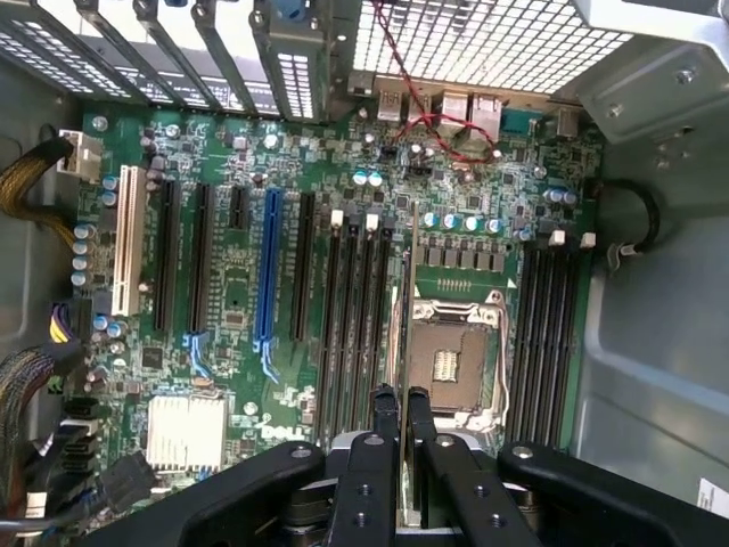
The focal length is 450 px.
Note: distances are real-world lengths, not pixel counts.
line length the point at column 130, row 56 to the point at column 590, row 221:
27.7 centimetres.
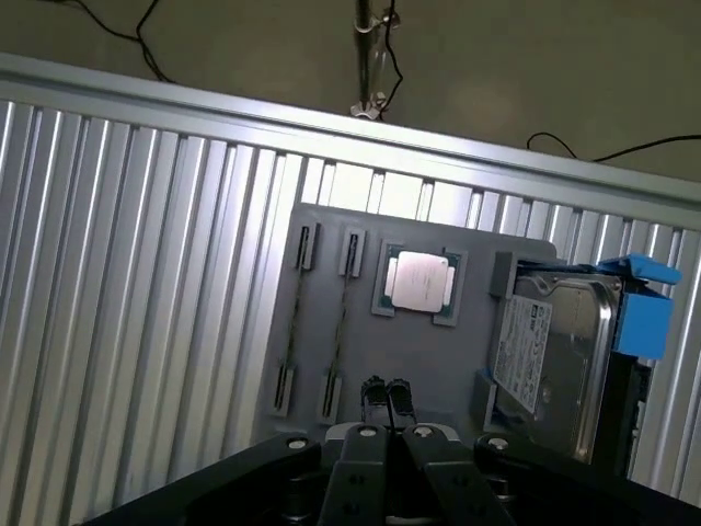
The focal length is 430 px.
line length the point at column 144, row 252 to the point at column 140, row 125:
10.2 centimetres.
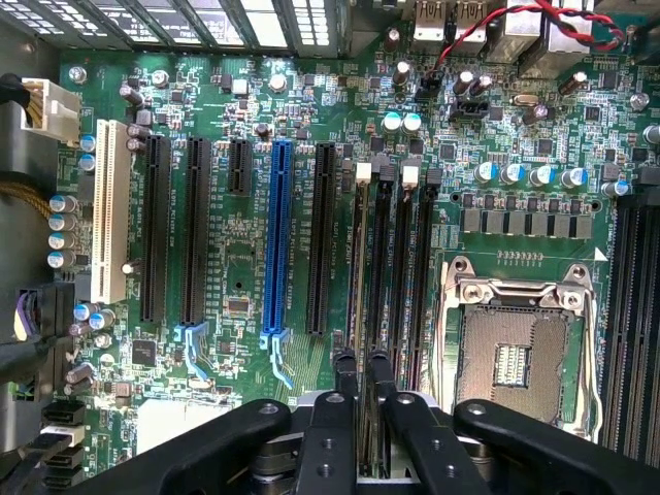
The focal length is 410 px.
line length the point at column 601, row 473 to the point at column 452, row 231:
13.1 centimetres.
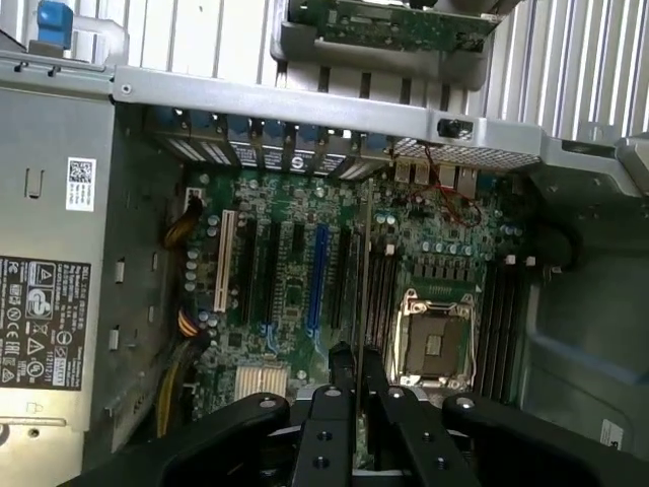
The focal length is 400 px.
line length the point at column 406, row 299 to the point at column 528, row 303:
12.4 centimetres.
